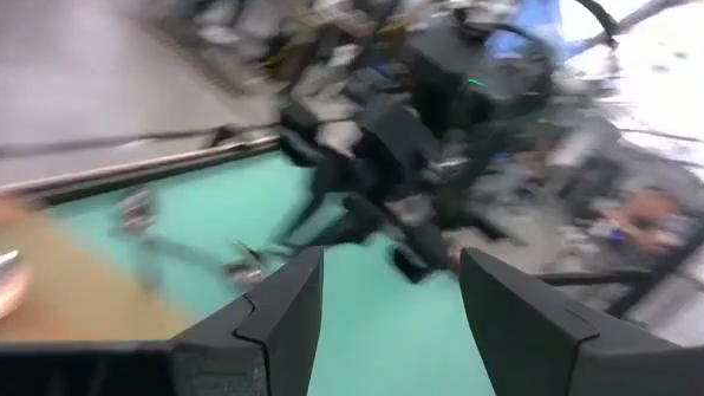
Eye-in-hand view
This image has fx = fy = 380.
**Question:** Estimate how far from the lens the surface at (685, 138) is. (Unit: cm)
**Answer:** 285.0 cm.

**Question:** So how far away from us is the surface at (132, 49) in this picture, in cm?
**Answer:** 273.6 cm.

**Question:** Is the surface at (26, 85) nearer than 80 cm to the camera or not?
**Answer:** No.

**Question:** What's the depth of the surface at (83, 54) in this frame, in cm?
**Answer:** 230.8 cm.

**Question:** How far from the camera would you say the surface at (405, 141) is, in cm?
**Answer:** 29.6 cm.

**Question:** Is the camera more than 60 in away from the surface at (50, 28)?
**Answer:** Yes.

